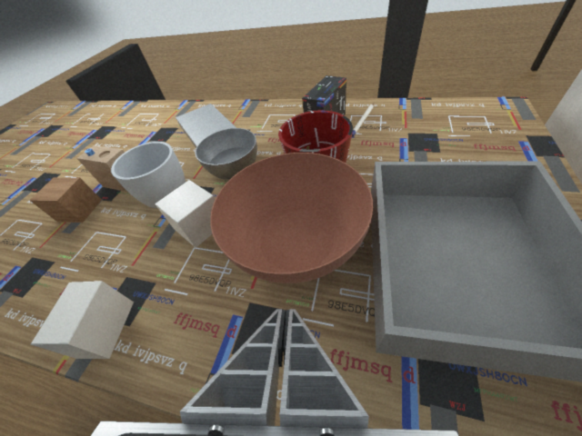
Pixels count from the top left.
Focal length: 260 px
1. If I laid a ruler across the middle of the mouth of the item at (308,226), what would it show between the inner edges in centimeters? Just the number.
17.4
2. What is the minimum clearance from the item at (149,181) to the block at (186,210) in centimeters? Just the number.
4.2
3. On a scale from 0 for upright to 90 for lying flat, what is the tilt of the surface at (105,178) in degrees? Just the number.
0
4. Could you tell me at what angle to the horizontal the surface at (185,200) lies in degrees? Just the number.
0
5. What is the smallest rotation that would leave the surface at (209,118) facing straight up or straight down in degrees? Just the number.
0
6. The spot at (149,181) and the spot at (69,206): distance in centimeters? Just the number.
14.5
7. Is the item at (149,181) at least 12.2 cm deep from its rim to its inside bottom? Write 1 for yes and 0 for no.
0
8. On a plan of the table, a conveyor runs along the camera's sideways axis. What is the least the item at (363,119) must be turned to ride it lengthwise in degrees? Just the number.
60
